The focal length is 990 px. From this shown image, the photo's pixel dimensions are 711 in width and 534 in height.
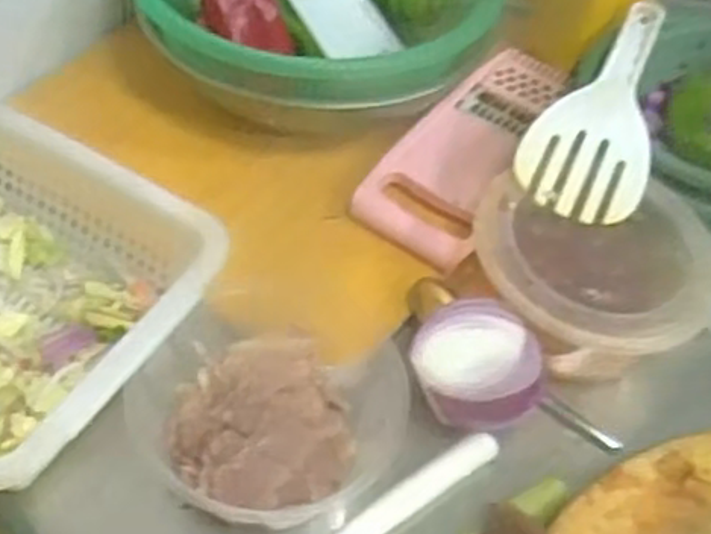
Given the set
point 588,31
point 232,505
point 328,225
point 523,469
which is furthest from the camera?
point 588,31

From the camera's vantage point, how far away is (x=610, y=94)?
2.564 feet

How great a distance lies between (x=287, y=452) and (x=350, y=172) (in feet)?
0.882

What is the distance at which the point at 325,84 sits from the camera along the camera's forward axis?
802mm

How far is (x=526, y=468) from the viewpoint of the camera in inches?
26.31

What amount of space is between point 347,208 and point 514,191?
135 mm

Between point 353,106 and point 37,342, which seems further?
point 353,106

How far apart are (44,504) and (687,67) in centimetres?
63.3

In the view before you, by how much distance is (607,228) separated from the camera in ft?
2.366

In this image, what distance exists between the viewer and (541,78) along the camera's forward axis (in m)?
0.888

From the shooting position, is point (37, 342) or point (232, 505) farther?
point (37, 342)

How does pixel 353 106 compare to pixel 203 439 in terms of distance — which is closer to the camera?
pixel 203 439

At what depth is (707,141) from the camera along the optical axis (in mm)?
769

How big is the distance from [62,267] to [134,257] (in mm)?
59

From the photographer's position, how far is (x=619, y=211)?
72.2 cm

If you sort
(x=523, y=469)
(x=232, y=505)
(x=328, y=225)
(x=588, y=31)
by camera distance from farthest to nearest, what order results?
1. (x=588, y=31)
2. (x=328, y=225)
3. (x=523, y=469)
4. (x=232, y=505)

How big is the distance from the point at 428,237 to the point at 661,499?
0.826ft

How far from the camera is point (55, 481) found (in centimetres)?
62.4

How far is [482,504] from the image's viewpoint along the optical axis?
657 mm

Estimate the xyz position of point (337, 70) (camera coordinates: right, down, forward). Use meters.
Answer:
(-0.015, -0.160, 0.803)

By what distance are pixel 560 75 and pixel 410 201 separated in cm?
20.7

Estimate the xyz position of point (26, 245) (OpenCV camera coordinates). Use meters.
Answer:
(-0.243, -0.016, 0.721)

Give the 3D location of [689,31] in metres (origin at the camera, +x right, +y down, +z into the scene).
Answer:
(0.298, -0.212, 0.902)
